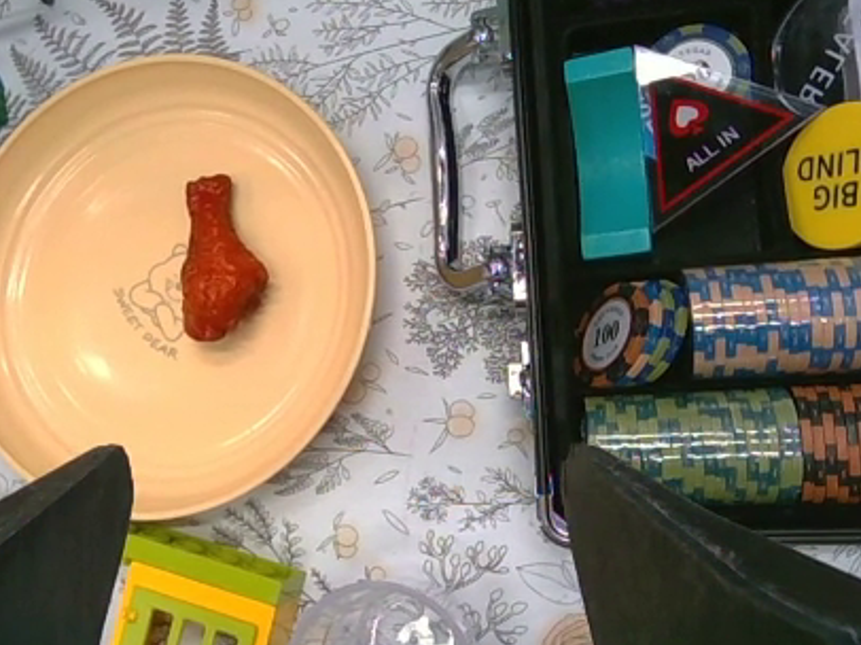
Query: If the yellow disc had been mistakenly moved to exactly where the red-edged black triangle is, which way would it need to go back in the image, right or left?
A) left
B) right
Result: B
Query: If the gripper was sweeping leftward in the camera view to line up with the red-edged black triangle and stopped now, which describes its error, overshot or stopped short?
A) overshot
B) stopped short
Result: A
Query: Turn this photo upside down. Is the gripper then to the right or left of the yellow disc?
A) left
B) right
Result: B
